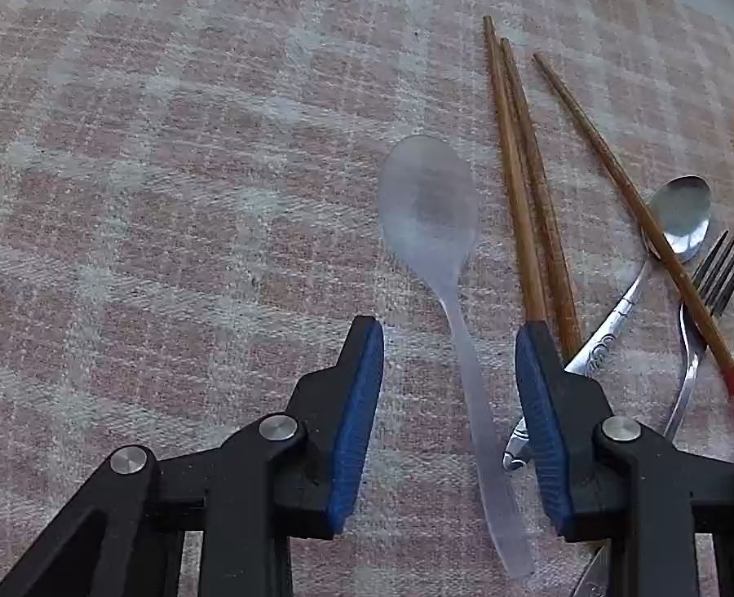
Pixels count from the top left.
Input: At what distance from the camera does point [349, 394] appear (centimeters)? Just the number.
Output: 9.5
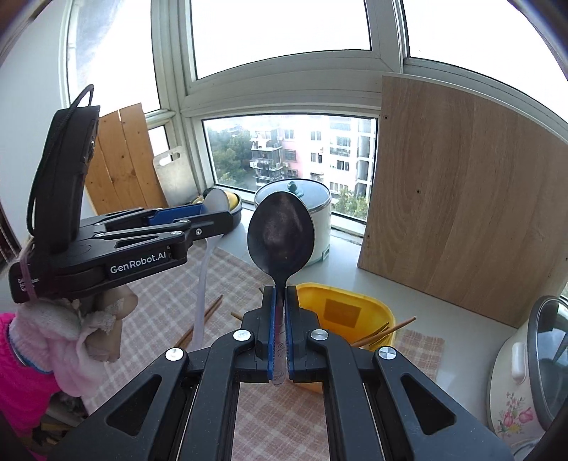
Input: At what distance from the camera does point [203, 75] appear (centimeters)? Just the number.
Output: 55.3
